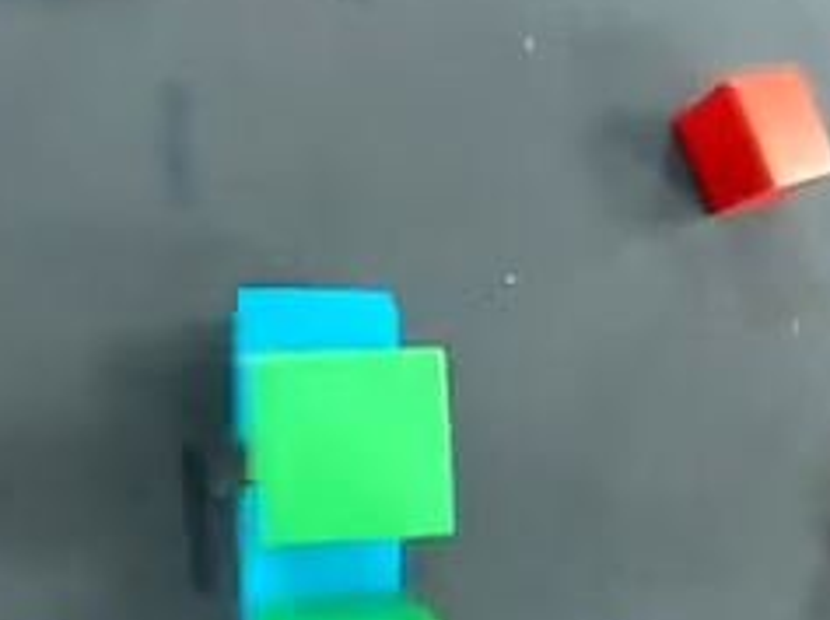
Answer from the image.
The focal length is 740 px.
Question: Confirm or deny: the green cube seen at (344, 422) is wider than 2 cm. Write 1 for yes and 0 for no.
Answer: 1

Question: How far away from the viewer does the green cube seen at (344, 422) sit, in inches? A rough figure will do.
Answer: Close to 4 in.

